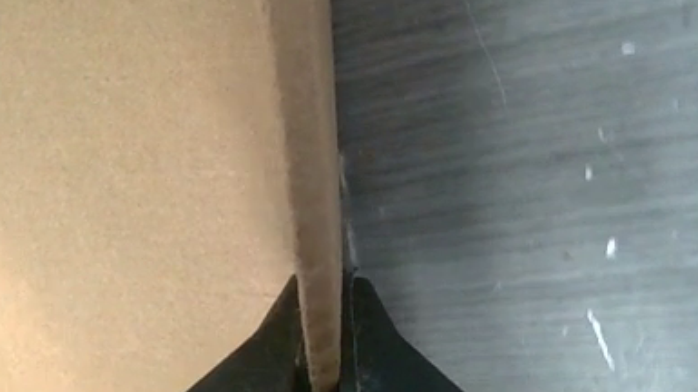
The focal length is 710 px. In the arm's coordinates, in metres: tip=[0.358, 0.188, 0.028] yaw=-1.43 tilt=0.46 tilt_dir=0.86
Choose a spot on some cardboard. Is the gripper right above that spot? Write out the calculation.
Cardboard: at (53, 169)
Going straight down, the gripper lands at: (346, 249)
Gap right in the picture ≈ -0.062 m
Gap up in the picture ≈ 0.019 m
Picture right, in the arm's axes = (cos(yaw), sin(yaw)) = (cos(-1.43), sin(-1.43)) = (0.140, -0.990)
Picture up, in the arm's axes = (-sin(yaw), cos(yaw)) = (0.990, 0.140)
Move = gap right · picture right + gap up · picture up = -0.062 · (0.140, -0.990) + 0.019 · (0.990, 0.140) = (0.010, 0.064) m
Target = tip + move = (0.358, 0.188) + (0.010, 0.064) = (0.368, 0.252) m
Length of the move = √(0.010² + 0.064²) = 0.065 m
Lined up (within 0.02 m)? 0.065 ≥ 0.02, so no
